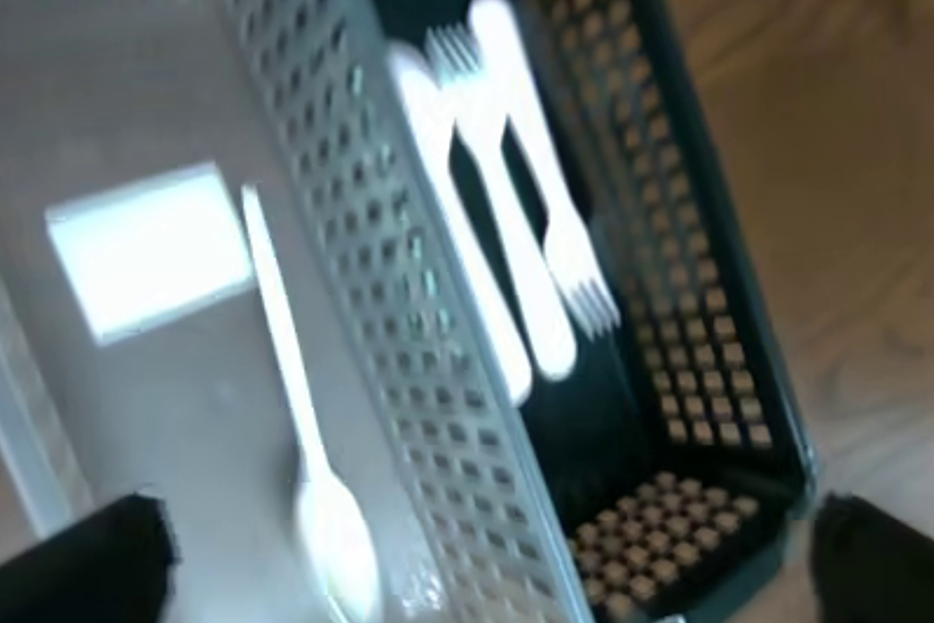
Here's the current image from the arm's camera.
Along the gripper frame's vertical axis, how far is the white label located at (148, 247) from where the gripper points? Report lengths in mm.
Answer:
down: 40
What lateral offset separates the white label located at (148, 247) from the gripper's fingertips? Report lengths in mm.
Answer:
left: 119
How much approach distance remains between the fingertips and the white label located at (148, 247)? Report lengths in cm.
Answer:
17.4
